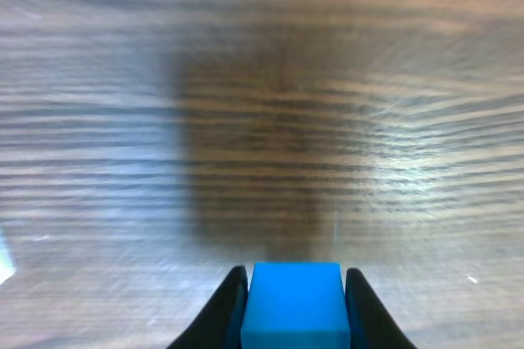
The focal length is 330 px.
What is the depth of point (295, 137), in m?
0.102
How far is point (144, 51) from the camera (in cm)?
9.1
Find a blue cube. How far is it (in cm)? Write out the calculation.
Position in the image: (296, 325)
Opposite edges: (245, 313), (346, 313)
Apparent span = 346 - 245 = 101 px
Physical span ≈ 2.3 cm
Distance = focal length * physical span / apparent span = 330 * 2.3 / 101 = 7.5 cm
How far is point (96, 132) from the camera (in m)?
0.100
